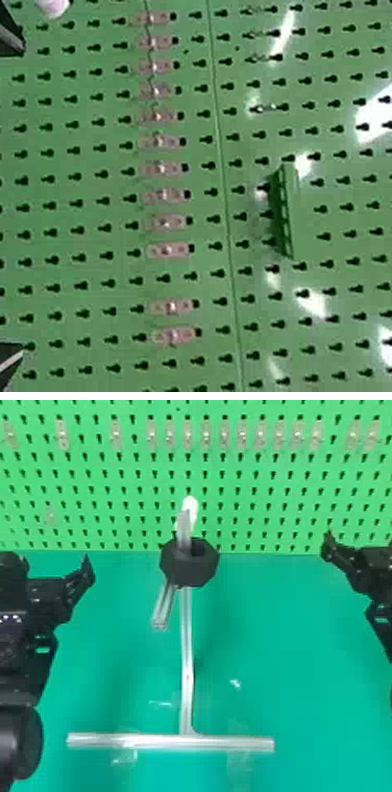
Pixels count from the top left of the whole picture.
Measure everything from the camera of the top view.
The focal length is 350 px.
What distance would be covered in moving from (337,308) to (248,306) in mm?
160

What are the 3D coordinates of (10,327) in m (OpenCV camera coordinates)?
(-0.332, 0.236, 0.631)

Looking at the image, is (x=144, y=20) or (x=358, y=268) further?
(x=144, y=20)

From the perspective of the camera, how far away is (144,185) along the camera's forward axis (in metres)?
0.654

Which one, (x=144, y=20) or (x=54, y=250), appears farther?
(x=144, y=20)

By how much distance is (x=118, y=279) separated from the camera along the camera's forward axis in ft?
2.090

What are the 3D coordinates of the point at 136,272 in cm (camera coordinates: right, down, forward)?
(-10.7, 13.7, 63.9)

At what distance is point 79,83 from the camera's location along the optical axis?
67.4 centimetres

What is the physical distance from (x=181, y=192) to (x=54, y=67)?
0.342m

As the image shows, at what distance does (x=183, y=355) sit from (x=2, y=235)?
1.309 feet

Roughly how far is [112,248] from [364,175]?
1.596 ft

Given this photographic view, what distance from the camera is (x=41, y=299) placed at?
0.635 m

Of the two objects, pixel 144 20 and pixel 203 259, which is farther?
pixel 144 20

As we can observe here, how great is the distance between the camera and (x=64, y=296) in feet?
2.085

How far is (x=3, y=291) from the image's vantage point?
653 millimetres

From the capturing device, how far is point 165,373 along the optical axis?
2.033 feet

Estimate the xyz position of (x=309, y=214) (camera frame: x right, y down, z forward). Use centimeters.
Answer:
(20.9, 3.5, 64.5)

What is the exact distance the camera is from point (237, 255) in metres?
0.639

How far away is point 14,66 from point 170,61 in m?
0.301

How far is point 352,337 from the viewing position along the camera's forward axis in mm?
622

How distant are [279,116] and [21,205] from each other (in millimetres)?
507
